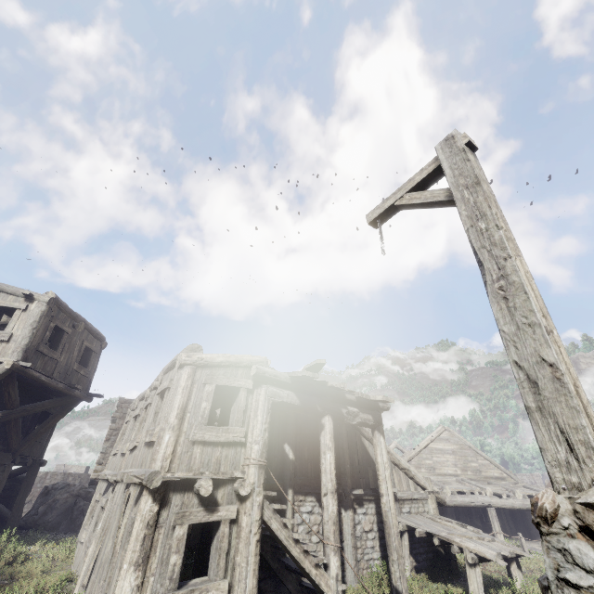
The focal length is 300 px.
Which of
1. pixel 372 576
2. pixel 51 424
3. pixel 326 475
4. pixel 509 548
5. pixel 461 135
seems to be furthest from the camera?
pixel 51 424

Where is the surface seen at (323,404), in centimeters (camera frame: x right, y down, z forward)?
(80, 323, 894)

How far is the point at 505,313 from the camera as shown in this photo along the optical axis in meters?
2.35

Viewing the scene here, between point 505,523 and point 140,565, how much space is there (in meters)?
21.2

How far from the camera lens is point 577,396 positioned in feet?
6.19

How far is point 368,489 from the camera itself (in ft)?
36.4

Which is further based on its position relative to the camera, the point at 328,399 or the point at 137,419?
the point at 137,419

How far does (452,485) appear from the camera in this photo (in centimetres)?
1705

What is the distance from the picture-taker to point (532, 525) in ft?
57.5

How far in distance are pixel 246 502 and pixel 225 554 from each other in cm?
95

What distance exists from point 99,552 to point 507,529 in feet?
69.4

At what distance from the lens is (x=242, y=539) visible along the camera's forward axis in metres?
6.31

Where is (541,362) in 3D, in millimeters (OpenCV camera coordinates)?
(1682, 450, 2043)

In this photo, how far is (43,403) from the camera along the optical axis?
12.6 meters

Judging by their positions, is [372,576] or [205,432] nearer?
[205,432]

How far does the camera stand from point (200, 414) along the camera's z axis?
23.2 feet

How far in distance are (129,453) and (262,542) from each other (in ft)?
16.0

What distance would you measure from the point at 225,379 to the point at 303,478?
4899 mm

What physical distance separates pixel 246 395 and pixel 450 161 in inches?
272

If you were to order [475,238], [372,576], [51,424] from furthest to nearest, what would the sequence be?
[51,424] > [372,576] > [475,238]

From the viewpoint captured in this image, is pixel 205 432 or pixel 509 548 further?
pixel 509 548

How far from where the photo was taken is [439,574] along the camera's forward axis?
10.4 m

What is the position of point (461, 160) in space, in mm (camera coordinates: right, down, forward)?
(1803, -1498, 3250)
